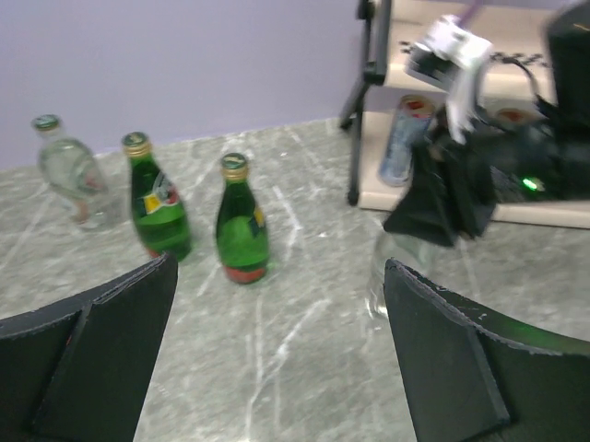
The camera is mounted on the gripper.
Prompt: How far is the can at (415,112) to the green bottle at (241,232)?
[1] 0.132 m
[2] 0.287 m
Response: [2] 0.287 m

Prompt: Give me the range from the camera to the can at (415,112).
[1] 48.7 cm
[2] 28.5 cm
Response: [1] 48.7 cm

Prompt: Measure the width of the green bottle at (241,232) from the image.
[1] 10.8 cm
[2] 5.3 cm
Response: [2] 5.3 cm

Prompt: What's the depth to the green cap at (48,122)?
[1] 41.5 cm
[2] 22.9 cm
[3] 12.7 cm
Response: [1] 41.5 cm

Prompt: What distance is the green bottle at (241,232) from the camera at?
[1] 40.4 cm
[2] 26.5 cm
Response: [1] 40.4 cm

